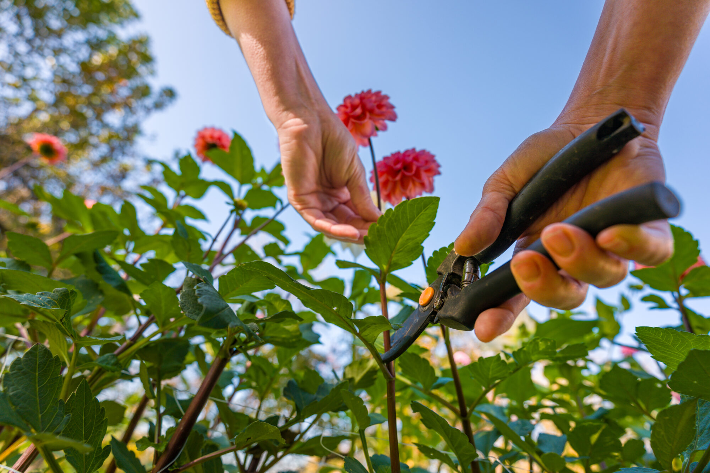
Question: Find the depth of the black shear handle near (584, 219).
Answer: roughly 20.6 cm

Question: Tell which is farther away: the green leaf near (310, 297) or the reddish stem near (389, 394).
Answer: the reddish stem

Question: The plant stem near (194, 408) — depth?
Answer: roughly 28.0 cm

